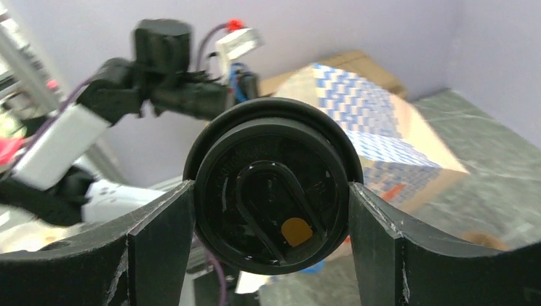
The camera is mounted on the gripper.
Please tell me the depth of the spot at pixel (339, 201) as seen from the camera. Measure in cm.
14.1 centimeters.

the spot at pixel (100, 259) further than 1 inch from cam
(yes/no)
Yes.

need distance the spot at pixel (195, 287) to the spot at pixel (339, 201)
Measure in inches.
23.6 inches.

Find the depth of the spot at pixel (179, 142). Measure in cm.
88.0 centimeters.

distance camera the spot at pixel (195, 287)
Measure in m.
0.653 meters.

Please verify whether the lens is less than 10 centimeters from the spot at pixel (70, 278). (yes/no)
Yes.

